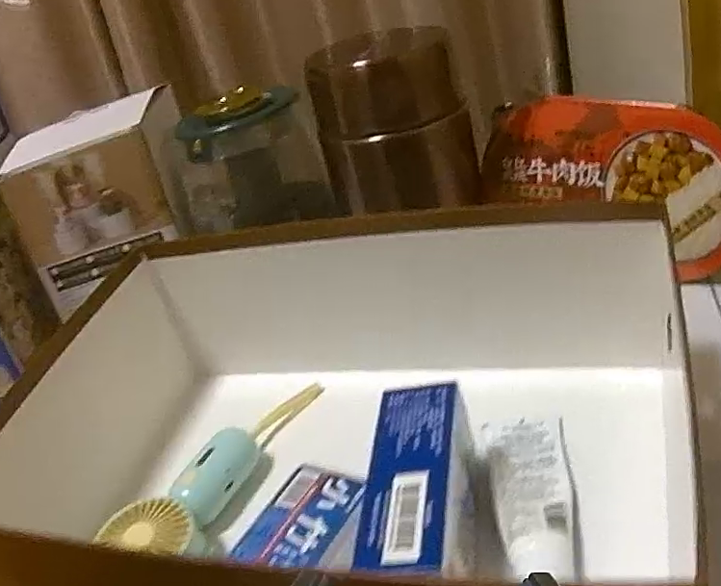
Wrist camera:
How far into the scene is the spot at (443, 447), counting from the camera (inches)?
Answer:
About 12.6 inches from the camera.
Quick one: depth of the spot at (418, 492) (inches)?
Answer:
It's about 11.8 inches away.
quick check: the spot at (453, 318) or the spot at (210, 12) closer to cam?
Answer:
Should be the spot at (453, 318).
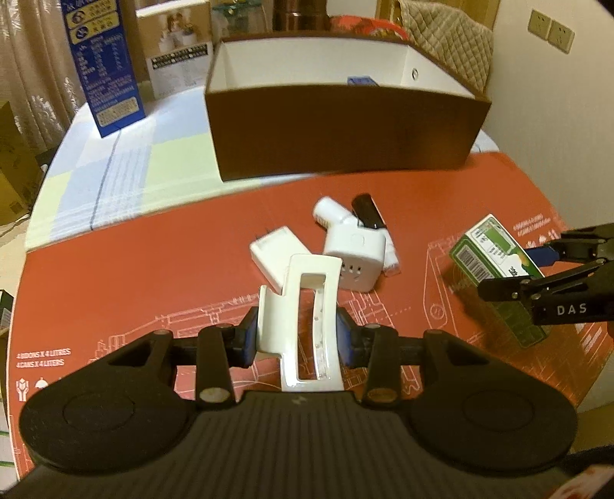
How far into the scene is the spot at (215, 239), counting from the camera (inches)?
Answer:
About 11.1 inches from the camera.
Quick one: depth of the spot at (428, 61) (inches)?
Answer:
It's about 14.7 inches away.
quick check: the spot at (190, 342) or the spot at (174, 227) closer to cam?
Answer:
Should be the spot at (190, 342).
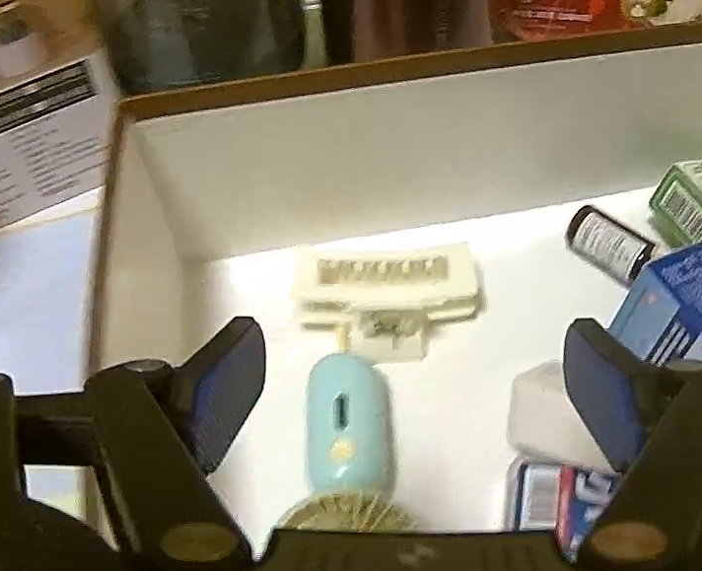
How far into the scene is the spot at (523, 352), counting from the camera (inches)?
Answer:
About 13.7 inches from the camera.
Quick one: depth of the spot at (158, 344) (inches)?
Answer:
It's about 12.2 inches away.
